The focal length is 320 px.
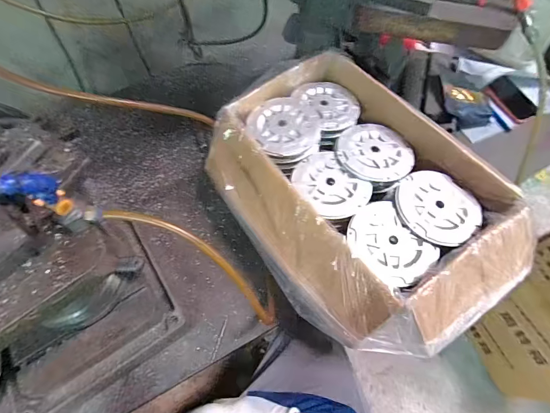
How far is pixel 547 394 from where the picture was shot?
3.100 feet

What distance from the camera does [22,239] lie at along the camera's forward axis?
351 mm

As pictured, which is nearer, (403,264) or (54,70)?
(403,264)

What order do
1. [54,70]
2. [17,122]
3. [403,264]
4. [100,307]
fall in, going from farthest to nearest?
[54,70], [17,122], [100,307], [403,264]

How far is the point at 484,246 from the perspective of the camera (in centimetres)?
46.0

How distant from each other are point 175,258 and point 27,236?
35.6 cm

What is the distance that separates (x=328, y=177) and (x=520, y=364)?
3.113ft

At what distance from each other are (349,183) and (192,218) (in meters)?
0.371

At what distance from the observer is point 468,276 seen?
0.461 m

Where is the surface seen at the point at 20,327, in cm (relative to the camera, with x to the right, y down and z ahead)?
(-26.9, 12.8, 34.1)

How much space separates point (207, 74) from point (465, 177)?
0.759 metres

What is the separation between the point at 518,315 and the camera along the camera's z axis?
3.004ft

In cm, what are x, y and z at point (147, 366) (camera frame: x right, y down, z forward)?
(-23.3, 29.1, 58.7)

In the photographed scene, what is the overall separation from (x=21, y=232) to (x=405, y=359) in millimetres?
1205

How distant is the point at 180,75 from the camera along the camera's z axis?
94.3 cm

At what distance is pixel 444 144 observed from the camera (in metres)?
0.550

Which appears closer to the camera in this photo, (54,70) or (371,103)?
(371,103)

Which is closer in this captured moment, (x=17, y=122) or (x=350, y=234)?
(x=350, y=234)

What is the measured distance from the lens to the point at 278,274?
0.553 meters

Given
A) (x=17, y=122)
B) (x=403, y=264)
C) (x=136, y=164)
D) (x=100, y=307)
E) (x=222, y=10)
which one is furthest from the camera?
(x=222, y=10)

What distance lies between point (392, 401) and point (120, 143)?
3.919 feet

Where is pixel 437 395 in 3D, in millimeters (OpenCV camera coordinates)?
(568, 657, 1123)

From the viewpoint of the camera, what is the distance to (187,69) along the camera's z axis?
942 mm
